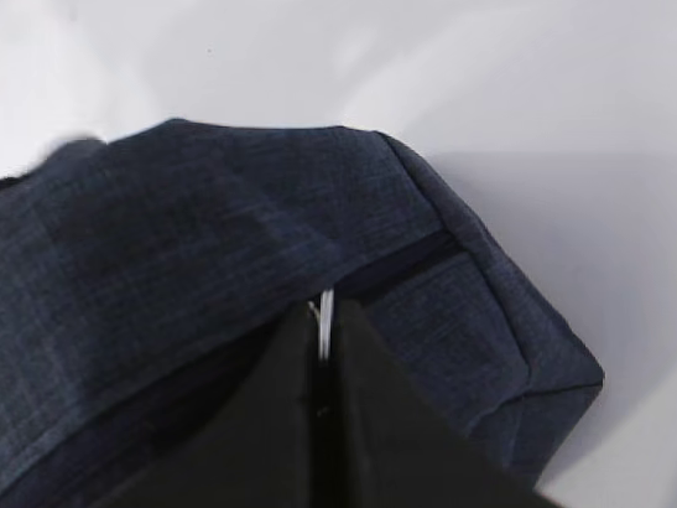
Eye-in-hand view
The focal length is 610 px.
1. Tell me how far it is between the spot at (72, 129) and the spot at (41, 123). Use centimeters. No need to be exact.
3 centimeters
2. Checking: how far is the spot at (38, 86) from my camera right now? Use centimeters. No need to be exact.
41 centimeters
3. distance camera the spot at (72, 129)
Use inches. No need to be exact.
15 inches
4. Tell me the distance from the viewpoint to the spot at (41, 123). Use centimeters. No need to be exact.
41 centimeters
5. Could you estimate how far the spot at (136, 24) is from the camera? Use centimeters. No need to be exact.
37 centimeters
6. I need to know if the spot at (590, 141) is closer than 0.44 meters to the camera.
yes
